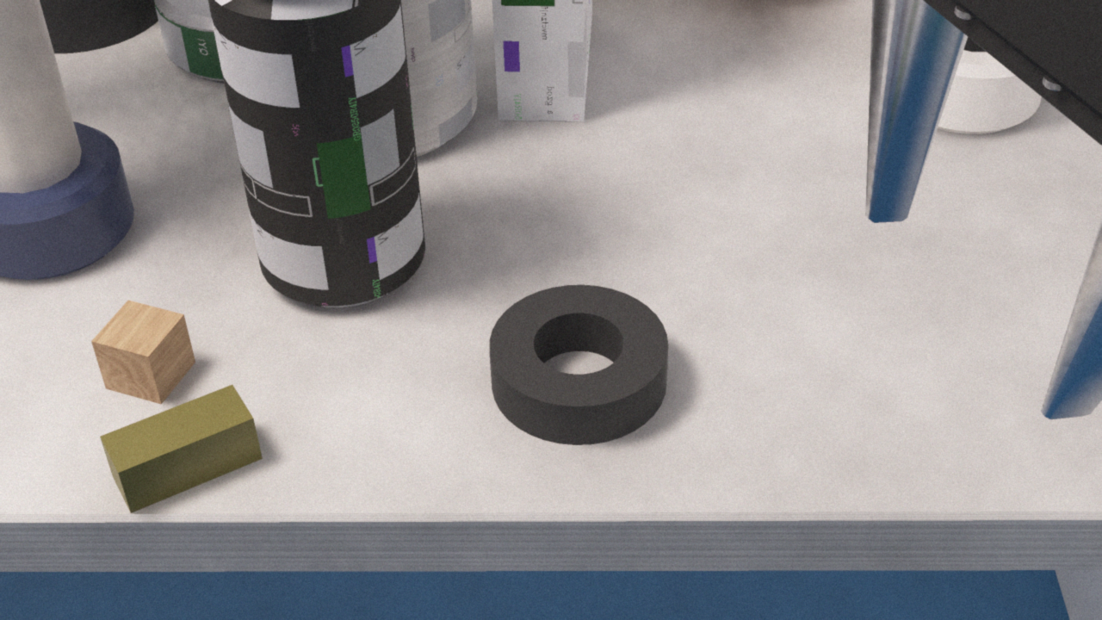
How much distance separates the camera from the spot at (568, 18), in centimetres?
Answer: 63.2 cm.
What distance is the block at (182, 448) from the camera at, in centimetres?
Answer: 49.6 cm.
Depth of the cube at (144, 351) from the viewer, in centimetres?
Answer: 52.5 cm.
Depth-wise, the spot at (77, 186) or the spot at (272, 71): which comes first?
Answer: The spot at (272, 71).
